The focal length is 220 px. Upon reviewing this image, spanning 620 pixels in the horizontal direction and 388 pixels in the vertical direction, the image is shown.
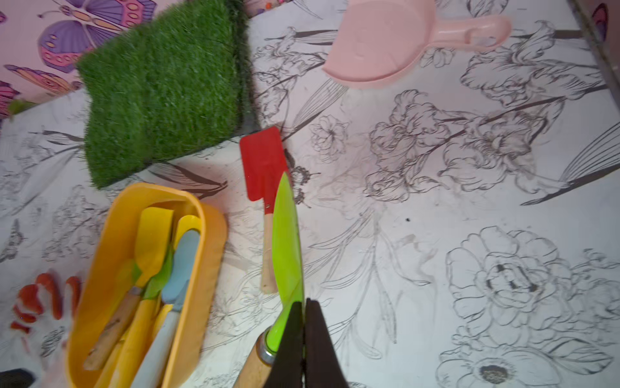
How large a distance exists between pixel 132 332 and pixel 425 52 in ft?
1.609

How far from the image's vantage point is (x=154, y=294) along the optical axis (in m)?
0.290

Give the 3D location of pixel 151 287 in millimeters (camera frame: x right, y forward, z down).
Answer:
(-206, 292, 122)

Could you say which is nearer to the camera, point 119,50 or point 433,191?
point 433,191

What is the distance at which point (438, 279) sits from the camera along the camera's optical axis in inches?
9.23

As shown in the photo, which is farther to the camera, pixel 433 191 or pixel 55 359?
pixel 55 359

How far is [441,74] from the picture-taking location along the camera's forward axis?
275mm

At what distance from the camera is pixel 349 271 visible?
0.855 feet

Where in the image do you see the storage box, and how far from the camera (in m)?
(215,241), 0.276 m

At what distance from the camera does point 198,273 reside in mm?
247

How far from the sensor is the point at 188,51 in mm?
367

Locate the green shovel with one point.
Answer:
(286,241)

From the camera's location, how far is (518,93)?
9.75 inches

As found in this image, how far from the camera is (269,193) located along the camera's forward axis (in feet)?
0.968

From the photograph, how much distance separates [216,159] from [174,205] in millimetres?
90

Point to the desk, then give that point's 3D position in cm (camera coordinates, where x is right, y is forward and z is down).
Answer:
(436, 235), at (14.8, 24.3, 4.7)

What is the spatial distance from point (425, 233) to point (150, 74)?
48.1 cm

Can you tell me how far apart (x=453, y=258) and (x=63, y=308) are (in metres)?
0.582

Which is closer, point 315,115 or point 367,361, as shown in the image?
point 367,361

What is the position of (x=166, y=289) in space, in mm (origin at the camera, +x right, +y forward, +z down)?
(-186, 294, 124)
